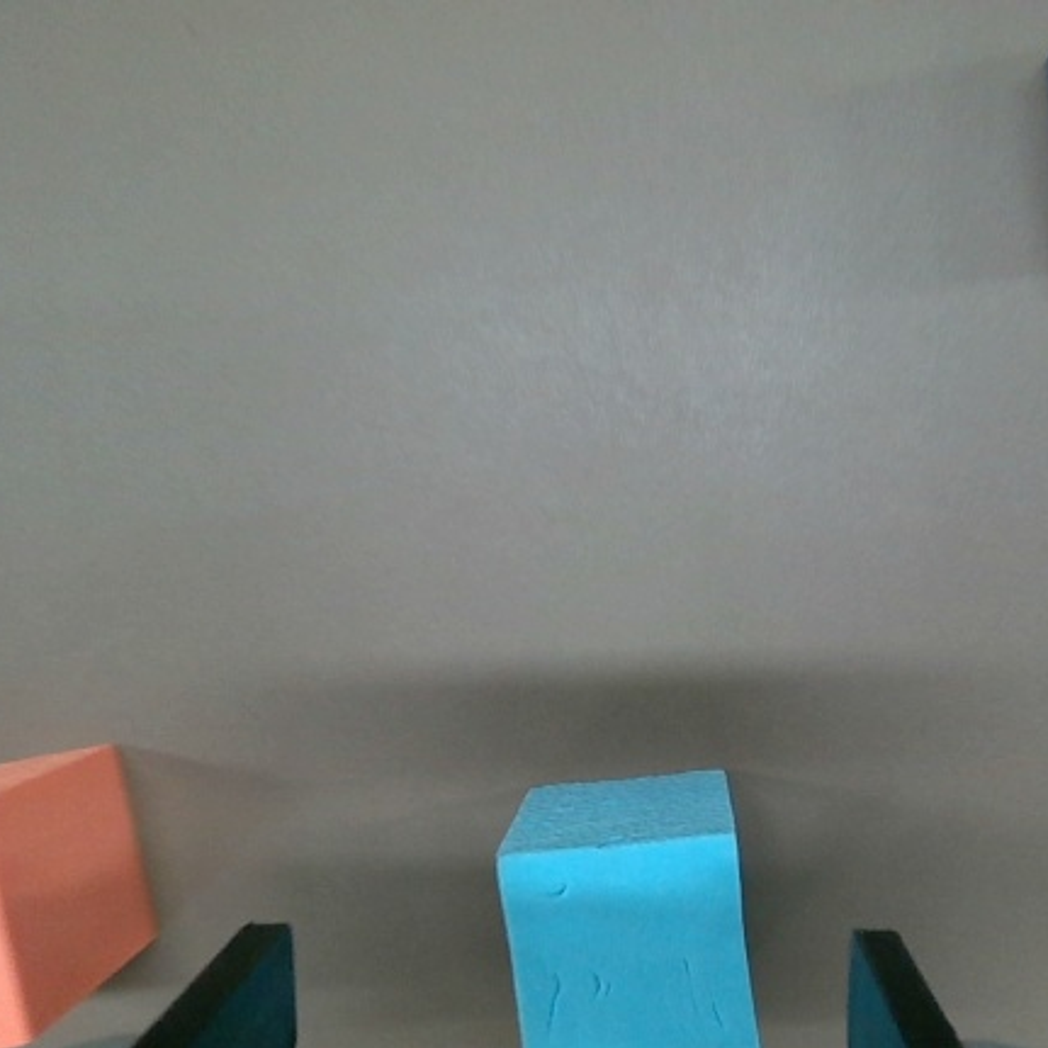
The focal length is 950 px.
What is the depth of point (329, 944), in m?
0.287
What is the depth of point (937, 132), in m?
0.264
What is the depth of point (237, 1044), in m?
0.128
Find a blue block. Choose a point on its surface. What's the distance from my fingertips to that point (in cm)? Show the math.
Where the fingertips would meet: at (575, 950), depth ≈ 16.4 cm
Blue block: at (618, 874), depth ≈ 22.3 cm
Ahead = object depth − fingertip depth = 22.3 − 16.4 = 5.9 cm
Right of the fingertips ≈ 0.7 cm
Down from the fingertips ≈ 0.4 cm
Total distance = √(ahead² + right² + down²) = √(5.9² + 0.7² + 0.4²) = 6.0 cm
